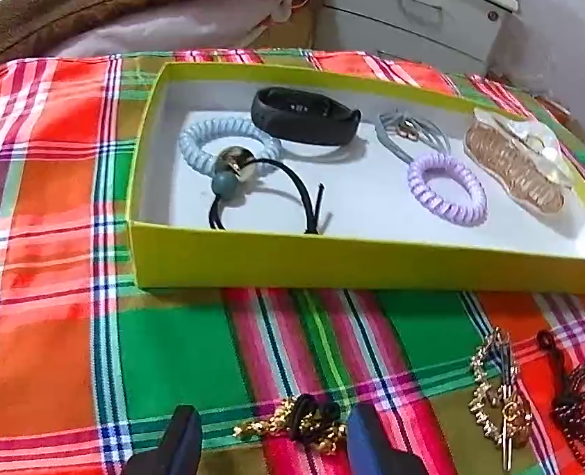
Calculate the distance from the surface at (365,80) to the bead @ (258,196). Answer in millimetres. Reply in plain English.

Approximately 123mm.

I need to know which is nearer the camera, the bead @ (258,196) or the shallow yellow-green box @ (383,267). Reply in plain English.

The shallow yellow-green box is nearer.

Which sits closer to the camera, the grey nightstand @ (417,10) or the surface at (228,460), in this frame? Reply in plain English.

It's the surface at (228,460).

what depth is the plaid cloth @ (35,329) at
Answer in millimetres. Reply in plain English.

137mm from the camera.

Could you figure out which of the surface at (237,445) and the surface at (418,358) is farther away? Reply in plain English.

the surface at (418,358)

